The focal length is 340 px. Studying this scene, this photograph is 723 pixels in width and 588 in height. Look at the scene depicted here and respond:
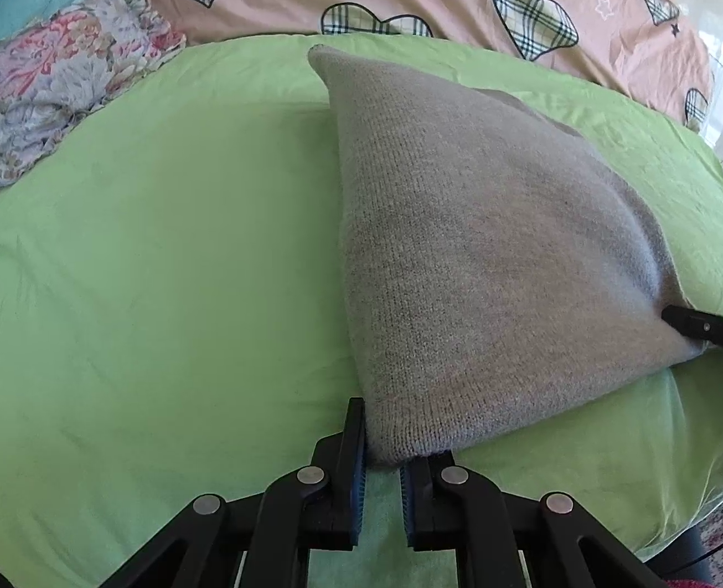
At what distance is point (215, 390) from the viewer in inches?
4.70

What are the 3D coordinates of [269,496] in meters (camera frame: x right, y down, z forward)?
(-0.021, 0.045, 0.064)

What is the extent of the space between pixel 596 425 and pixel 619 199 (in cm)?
13.9

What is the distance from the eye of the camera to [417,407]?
9.2 cm

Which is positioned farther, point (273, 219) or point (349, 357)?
point (273, 219)

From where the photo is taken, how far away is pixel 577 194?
149 millimetres

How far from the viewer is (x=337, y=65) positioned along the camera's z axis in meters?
0.195

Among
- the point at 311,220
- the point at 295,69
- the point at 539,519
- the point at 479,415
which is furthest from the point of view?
the point at 295,69

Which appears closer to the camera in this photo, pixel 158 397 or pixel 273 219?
pixel 158 397

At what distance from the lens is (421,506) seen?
6.7 centimetres

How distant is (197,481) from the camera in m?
0.097

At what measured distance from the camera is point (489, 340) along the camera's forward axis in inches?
4.13

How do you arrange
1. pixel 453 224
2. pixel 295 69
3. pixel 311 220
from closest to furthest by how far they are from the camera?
pixel 453 224
pixel 311 220
pixel 295 69

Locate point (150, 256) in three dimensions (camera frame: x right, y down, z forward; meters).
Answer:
(-0.120, -0.023, 0.166)

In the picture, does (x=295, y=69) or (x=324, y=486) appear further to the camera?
(x=295, y=69)

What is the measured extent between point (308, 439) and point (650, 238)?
215mm

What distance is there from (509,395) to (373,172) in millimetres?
101

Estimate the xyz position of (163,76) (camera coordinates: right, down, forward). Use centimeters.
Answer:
(-29.9, -32.8, 36.3)

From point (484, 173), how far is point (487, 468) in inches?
4.99

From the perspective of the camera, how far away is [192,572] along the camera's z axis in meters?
0.041

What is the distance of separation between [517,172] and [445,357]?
0.361ft

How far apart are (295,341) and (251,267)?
0.050m

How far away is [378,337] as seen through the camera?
10.7 centimetres
